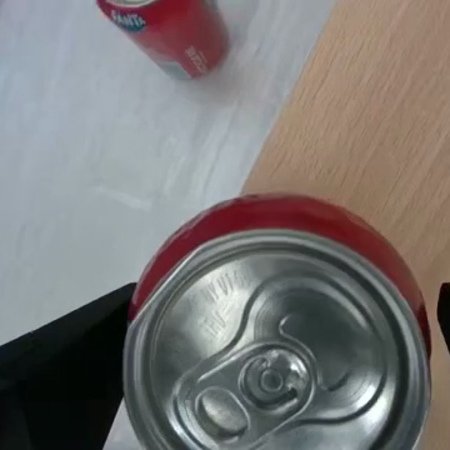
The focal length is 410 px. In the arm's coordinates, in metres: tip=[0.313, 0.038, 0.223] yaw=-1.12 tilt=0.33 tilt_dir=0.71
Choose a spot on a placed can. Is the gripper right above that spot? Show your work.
Placed can: at (276, 341)
Where the gripper would land: (288, 299)
Gap right in the picture ~ -0.002 m
Gap up in the picture ~ 0.000 m
Picture right, in the arm's axes = (cos(yaw), sin(yaw)) = (cos(-1.12), sin(-1.12)) = (0.436, -0.900)
Picture up, in the arm's axes = (-sin(yaw), cos(yaw)) = (0.900, 0.436)
Move = gap right * picture right + gap up * picture up = -0.002 * (0.436, -0.900) + 0.000 * (0.900, 0.436) = (-0.001, 0.002) m
Target = tip + move = (0.313, 0.038) + (-0.001, 0.002) = (0.312, 0.040) m
Length of the move = sqrt((-0.001)**2 + 0.002**2) = 0.002 m
Lined up (within 0.02 m)? 0.002 < 0.02, so yes
